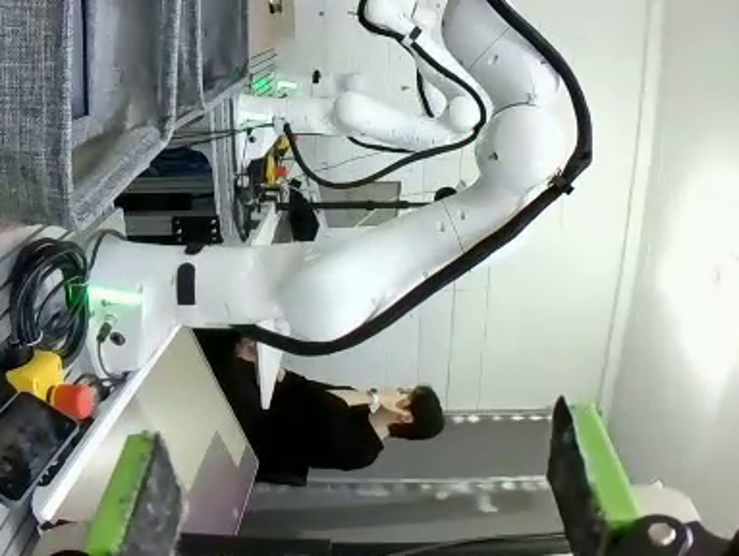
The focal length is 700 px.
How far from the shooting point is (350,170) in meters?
2.828

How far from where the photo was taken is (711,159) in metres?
2.890

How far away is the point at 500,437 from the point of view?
429.8 centimetres

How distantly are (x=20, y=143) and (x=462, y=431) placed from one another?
4241 millimetres

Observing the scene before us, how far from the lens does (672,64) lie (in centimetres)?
322.9

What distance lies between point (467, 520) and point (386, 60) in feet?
8.281

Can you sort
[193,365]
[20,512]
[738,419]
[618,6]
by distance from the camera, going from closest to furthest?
[20,512]
[193,365]
[738,419]
[618,6]

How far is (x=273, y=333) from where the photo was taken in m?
0.956

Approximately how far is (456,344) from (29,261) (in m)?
3.595

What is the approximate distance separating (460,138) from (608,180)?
1969 mm

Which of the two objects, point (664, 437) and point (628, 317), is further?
point (628, 317)

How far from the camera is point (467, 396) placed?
14.334 feet

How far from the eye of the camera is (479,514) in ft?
12.369

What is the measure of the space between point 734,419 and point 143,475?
309.2cm

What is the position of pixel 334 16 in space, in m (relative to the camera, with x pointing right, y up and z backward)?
(-0.169, 1.327, -3.385)

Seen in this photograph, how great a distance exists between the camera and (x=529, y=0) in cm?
338.5

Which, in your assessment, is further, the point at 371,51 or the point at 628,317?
the point at 628,317

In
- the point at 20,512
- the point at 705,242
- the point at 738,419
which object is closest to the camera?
the point at 20,512

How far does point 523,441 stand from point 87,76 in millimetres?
4044

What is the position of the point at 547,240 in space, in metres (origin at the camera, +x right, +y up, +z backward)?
(1.016, 0.210, -3.911)

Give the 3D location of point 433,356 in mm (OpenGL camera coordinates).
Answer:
(390, -478, -4247)

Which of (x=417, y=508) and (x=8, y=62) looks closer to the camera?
(x=8, y=62)

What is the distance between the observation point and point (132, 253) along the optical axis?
941 millimetres
